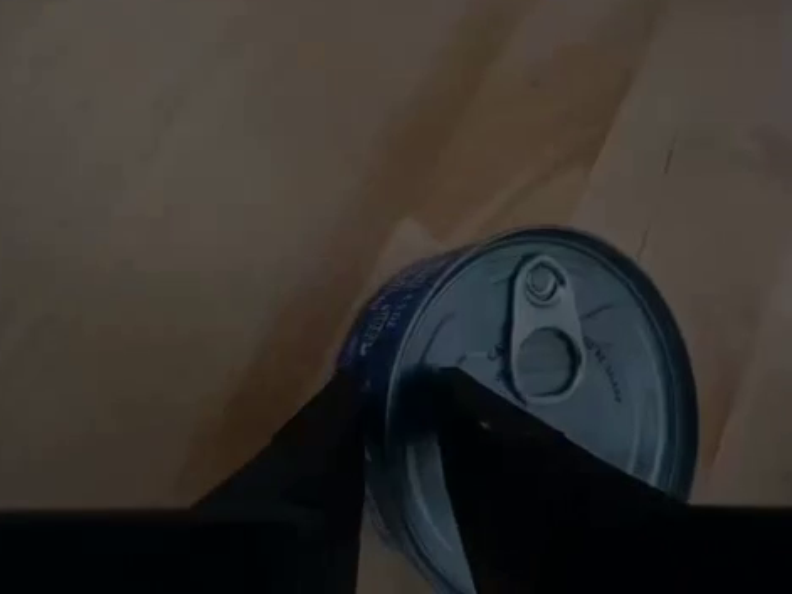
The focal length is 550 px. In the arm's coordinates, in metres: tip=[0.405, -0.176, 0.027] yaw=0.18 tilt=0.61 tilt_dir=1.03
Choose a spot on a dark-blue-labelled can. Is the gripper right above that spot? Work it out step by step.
Dark-blue-labelled can: at (552, 376)
Where the gripper would land: (358, 384)
Error right in the image ≈ 0.029 m
Error up in the image ≈ 0.003 m
Image right, in the arm's axes = (cos(yaw), sin(yaw)) = (cos(0.18), sin(0.18)) = (0.984, 0.179)
Image up, in the arm's axes = (-sin(yaw), cos(yaw)) = (-0.179, 0.984)
Move = error right × image right + error up × image up = 0.029 × (0.984, 0.179) + 0.003 × (-0.179, 0.984) = (0.028, 0.008) m
New position = tip + move = (0.405, -0.176) + (0.028, 0.008) = (0.433, -0.168) m
Length of the move = √(0.028² + 0.008²) = 0.029 m
Lined up (within 0.02 m)? 0.029 ≥ 0.02, so no
